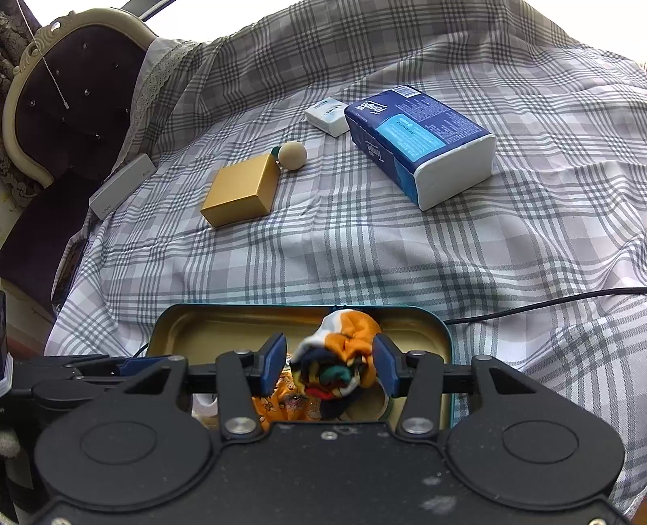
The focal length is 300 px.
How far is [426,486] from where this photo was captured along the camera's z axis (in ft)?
0.130

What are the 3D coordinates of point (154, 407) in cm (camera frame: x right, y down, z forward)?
(-4.1, 3.3, 5.6)

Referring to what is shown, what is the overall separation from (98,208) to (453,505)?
761 mm

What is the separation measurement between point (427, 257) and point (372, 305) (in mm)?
64

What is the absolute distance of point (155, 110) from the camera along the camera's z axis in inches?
22.47

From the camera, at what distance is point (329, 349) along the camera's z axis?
172 mm

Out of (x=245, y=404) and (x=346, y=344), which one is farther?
(x=346, y=344)

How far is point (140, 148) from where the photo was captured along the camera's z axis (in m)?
0.612

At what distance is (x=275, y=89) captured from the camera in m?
0.556

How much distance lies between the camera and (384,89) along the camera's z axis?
461 millimetres

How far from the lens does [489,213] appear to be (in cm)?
25.9

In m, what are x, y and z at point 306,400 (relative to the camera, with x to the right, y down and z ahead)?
(-0.016, 0.088, 0.182)

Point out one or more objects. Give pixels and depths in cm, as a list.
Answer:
- rolled cloth [344,351]: 17.1 cm

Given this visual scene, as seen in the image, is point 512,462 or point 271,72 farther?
point 271,72

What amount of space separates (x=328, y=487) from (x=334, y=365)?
13.4cm

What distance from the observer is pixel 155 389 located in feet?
0.241

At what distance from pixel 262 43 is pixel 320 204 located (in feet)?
1.448

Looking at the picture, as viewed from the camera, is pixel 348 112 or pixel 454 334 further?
pixel 348 112
